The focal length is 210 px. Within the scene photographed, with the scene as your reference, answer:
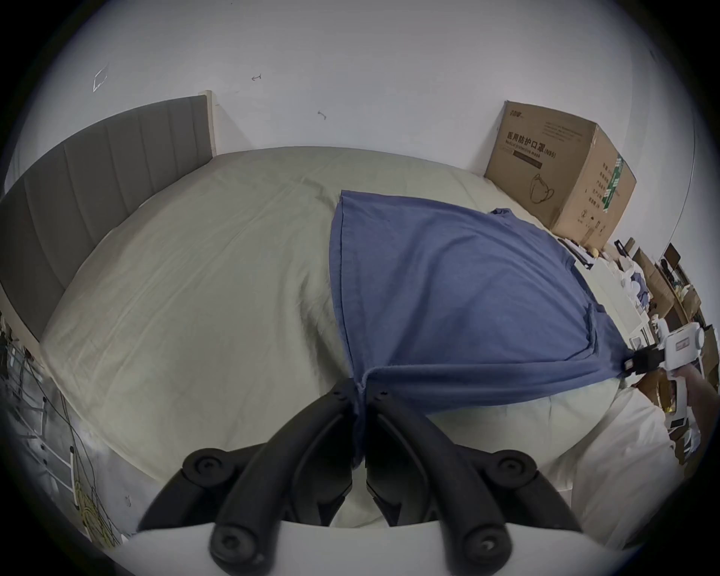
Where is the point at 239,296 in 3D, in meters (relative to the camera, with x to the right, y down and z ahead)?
(-0.145, 0.009, 0.230)

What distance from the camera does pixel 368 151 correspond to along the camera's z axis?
869mm

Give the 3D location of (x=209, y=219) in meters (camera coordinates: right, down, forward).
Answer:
(-0.303, -0.140, 0.345)

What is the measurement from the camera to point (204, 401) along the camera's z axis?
14.2 centimetres

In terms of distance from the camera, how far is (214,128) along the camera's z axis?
72.3cm

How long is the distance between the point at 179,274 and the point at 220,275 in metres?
0.079

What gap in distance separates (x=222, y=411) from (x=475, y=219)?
49.1 centimetres

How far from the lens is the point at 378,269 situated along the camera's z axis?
9.68 inches

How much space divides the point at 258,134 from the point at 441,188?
920 mm

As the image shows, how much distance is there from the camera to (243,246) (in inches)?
11.54

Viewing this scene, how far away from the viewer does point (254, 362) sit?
178 mm

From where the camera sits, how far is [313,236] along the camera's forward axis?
32.5 cm

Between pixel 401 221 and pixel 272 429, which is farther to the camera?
pixel 401 221

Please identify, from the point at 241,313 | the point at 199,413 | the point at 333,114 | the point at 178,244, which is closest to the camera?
the point at 199,413

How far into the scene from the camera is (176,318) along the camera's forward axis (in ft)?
0.630

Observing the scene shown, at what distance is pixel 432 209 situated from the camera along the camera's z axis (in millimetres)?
374

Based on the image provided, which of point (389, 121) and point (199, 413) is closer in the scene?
point (199, 413)

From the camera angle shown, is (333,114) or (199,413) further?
(333,114)

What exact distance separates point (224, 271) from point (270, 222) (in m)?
0.132

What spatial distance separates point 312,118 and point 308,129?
0.060 m

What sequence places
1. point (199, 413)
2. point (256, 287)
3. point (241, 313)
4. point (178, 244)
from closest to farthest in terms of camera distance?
point (199, 413) → point (241, 313) → point (256, 287) → point (178, 244)

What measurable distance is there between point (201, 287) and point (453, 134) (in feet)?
3.995

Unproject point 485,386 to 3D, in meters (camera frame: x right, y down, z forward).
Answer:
(0.106, 0.083, 0.148)
